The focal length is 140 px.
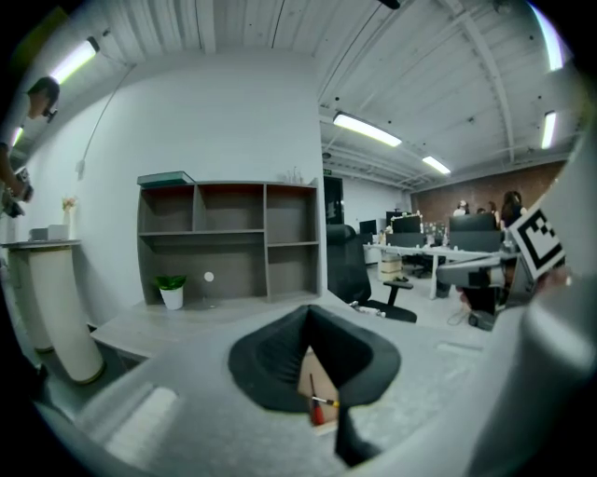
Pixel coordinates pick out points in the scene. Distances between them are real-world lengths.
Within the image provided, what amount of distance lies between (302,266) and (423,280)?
3.034 metres

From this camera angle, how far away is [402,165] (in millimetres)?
3015

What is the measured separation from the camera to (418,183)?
12.651ft

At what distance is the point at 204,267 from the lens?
2.043ft

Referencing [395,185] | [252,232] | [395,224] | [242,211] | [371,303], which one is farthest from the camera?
[395,185]

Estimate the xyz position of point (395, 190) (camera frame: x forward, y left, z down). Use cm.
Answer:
(428.2, -315.3, -165.1)

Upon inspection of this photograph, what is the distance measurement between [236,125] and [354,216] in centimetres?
357.6

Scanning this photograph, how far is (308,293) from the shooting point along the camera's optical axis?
2.356 feet

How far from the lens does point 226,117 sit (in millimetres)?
619

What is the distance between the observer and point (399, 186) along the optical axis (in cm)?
412.0

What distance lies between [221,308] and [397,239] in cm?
268.2

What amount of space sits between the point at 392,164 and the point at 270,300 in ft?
12.651

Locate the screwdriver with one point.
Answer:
(327, 402)

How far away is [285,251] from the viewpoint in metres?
0.748

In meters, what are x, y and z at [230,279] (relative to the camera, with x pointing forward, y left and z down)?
(0.661, 0.381, 0.212)

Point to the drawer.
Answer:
(321,377)

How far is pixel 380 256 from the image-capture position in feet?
9.073

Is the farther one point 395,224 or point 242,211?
point 395,224

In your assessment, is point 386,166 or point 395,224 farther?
point 386,166
